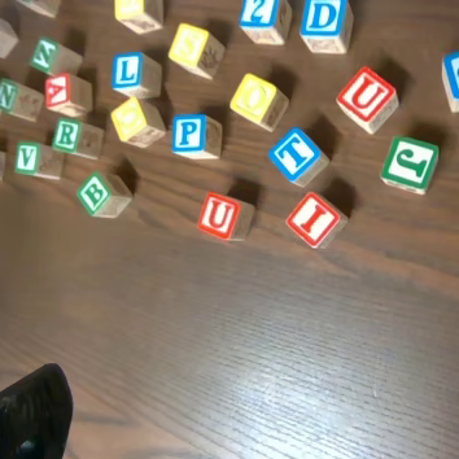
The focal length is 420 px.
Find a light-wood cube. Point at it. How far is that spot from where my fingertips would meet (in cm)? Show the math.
Where the fingertips would meet: at (267, 385), depth: about 9.5 cm
Light-wood cube: at (196, 52), depth: about 34.1 cm
Ahead = object depth - fingertip depth = 34.1 - 9.5 = 24.6 cm
Right of the fingertips: about -5.8 cm
Down from the fingertips: about -18.0 cm
Total distance = sqrt(ahead^2 + right^2 + down^2) = sqrt(24.6^2 + (-5.8)^2 + (-18.0)^2) = 31.0 cm
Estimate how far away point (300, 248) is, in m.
0.33
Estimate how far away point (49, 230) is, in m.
0.43
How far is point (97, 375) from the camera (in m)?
0.40
